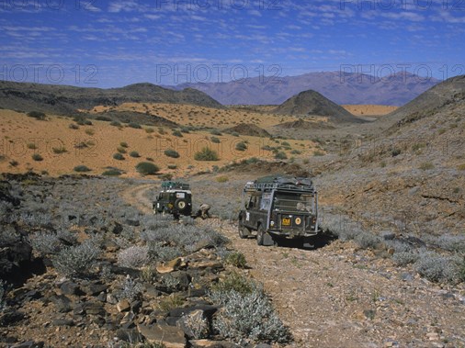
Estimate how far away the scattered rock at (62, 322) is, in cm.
564.8
